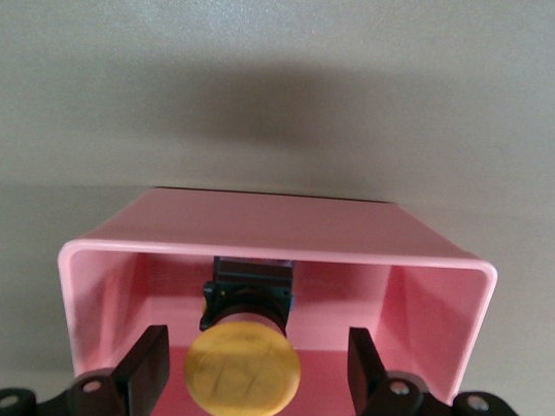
The estimated distance from the pink bin at x=266, y=249 to the yellow button at x=242, y=375 is 4.1 centimeters.
Checking point x=323, y=95 against the yellow button at x=242, y=375, the farther from the camera turns out to be point x=323, y=95.
From the lens, the pink bin at x=266, y=249 is about 12.7 centimeters away.
